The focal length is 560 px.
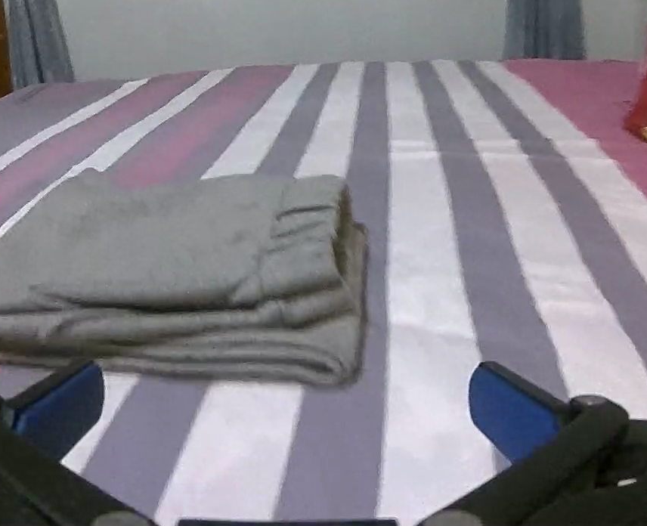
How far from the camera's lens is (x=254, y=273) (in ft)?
1.019

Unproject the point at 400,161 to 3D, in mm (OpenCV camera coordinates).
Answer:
(83, -107, 587)

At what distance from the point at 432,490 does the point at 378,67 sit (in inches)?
37.91

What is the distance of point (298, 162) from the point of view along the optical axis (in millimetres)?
599

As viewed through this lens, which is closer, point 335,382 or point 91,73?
point 335,382

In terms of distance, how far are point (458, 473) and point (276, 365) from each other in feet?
0.381

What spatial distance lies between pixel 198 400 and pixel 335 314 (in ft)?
0.297

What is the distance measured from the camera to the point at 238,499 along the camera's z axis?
0.760ft

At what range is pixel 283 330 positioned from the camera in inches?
12.12

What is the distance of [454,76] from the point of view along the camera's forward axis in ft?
3.226

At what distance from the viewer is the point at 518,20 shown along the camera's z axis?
1702 mm

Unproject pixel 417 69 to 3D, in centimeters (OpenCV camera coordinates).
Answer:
(18.6, -37.3, 104.0)

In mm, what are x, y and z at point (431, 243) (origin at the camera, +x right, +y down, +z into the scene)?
(83, -14, 426)

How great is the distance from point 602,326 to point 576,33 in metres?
1.741

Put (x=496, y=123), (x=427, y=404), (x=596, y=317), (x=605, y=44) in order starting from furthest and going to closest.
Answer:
(x=605, y=44), (x=496, y=123), (x=596, y=317), (x=427, y=404)

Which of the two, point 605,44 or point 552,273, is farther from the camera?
point 605,44

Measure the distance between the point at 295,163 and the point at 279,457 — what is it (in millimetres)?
399

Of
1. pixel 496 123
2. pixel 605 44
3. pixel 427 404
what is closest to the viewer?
pixel 427 404

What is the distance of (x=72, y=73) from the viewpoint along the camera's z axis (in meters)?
1.893

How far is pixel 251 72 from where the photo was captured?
1120 millimetres

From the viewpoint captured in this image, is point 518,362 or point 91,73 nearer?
point 518,362

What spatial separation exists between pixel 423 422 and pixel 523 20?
5.868 feet

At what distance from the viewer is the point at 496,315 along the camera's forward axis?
0.343 m
